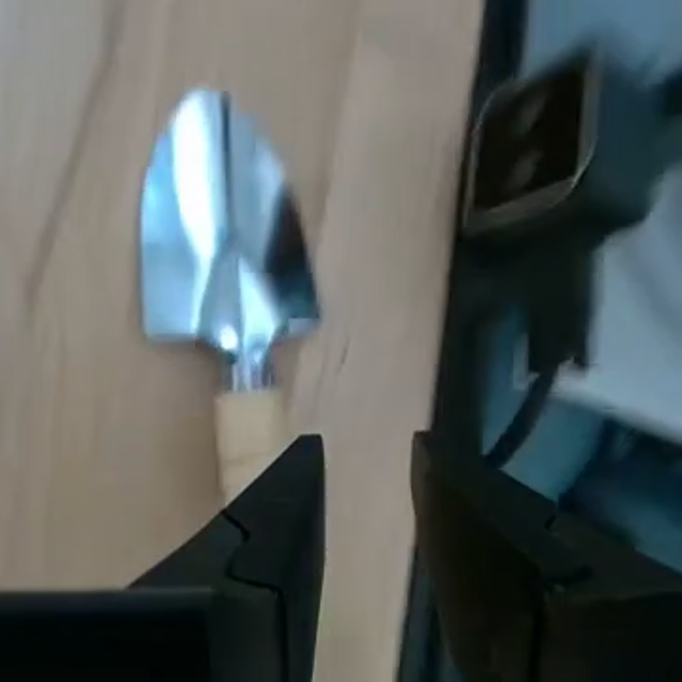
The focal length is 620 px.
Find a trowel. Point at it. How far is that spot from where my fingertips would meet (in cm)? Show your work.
Where the fingertips would meet: at (363, 454), depth ≈ 11.0 cm
Trowel: at (228, 281), depth ≈ 16.3 cm
Ahead = object depth - fingertip depth = 16.3 - 11.0 = 5.3 cm
Right of the fingertips ≈ -3.1 cm
Down from the fingertips ≈ -3.7 cm
Distance = √(ahead² + right² + down²) = √(5.3² + (-3.1)² + (-3.7)²) = 7.2 cm
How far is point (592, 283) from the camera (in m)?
0.169
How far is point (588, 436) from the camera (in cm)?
20.4
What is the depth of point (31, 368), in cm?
14.4
